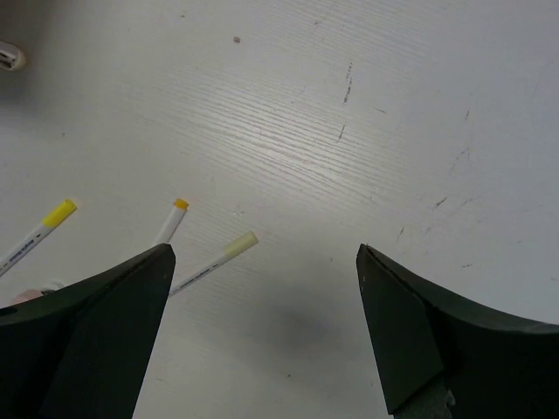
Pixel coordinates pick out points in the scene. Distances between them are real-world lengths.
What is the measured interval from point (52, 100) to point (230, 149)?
179mm

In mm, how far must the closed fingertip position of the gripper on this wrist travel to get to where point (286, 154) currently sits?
173

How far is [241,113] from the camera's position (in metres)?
0.31

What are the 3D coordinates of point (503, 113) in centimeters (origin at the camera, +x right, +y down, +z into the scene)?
(19.4, -8.7, 29.3)

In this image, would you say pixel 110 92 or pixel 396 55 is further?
pixel 110 92

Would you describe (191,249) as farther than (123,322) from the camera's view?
Yes

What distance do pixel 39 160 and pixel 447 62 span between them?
386 mm

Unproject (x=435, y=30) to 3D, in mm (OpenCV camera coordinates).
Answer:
(135, -161, 295)

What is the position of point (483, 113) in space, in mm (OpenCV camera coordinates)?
(177, -88, 294)

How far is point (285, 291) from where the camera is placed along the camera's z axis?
31.1cm

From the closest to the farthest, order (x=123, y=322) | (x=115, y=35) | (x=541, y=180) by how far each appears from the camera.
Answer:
(x=123, y=322) < (x=541, y=180) < (x=115, y=35)

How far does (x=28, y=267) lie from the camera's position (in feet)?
1.08

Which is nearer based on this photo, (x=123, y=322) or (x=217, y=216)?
(x=123, y=322)

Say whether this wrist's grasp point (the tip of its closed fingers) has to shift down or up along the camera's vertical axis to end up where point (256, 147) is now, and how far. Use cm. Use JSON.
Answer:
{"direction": "up", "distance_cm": 7.7}

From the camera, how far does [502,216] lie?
0.969 ft

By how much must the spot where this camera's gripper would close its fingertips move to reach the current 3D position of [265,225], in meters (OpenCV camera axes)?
(-0.007, -0.007, 0.161)

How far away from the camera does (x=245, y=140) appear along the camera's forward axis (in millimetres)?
309

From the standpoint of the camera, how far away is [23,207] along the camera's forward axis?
0.33 m

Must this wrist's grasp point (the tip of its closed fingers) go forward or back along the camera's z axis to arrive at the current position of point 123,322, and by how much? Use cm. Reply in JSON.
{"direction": "back", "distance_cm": 4.7}

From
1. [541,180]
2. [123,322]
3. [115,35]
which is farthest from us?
[115,35]

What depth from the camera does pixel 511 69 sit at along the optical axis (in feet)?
0.95

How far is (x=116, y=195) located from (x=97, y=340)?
0.854 feet

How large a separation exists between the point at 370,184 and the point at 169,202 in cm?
18.3

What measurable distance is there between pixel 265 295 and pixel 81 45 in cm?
29.0

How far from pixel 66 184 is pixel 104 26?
15.3cm

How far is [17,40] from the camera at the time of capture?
0.32 m

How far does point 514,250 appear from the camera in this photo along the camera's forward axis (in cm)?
29.6
